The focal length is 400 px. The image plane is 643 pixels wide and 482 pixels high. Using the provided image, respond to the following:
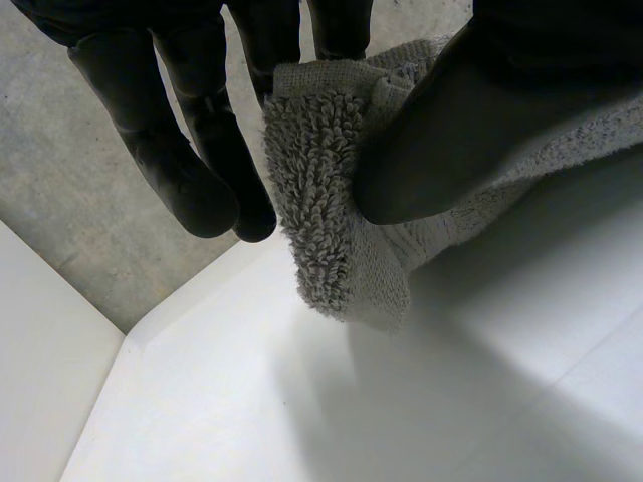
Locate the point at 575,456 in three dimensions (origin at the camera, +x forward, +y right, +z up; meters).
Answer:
(0.111, 0.072, -0.061)

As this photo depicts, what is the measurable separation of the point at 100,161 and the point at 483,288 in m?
0.567

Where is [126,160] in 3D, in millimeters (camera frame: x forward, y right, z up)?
(575, -288, 124)

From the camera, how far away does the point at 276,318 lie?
0.304 meters

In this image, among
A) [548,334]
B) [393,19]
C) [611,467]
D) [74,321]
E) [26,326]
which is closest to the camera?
[611,467]

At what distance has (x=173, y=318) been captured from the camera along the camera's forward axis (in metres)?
0.497

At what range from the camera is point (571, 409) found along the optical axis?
0.400 ft

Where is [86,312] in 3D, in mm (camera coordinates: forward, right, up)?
(564, -340, -99)

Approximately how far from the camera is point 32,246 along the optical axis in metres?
0.566

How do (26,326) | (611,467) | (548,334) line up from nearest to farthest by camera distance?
(611,467) → (548,334) → (26,326)

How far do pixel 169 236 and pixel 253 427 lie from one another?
0.464 meters

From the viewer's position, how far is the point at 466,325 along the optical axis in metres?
0.175

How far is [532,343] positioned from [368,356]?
7.9 cm

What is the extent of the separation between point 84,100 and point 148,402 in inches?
17.14

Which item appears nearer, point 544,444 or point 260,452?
point 544,444

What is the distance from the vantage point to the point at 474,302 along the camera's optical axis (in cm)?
18.4

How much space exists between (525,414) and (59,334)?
52.4 centimetres

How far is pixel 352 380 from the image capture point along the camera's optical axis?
194mm

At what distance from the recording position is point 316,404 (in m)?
0.195

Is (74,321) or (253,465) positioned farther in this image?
(74,321)

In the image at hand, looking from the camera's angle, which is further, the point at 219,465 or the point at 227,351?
the point at 227,351

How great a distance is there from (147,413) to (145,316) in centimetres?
33.3

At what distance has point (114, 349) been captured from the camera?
555 millimetres
